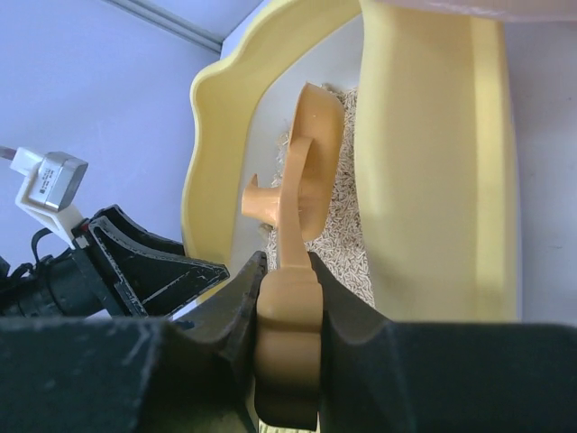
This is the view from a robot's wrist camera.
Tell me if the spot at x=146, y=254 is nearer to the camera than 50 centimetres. yes
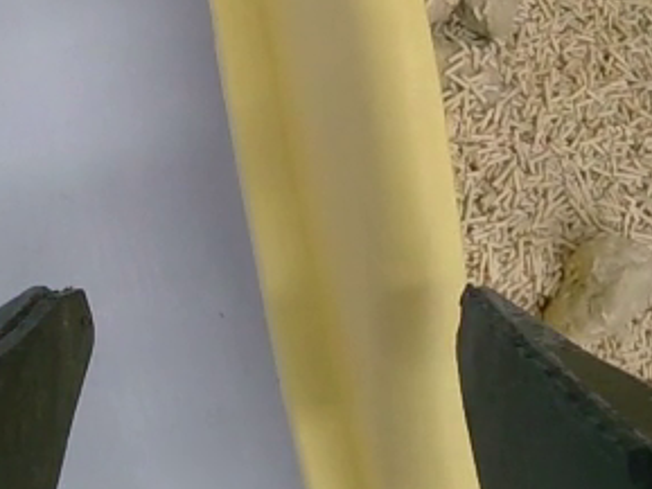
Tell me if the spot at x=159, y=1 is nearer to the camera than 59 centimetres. yes
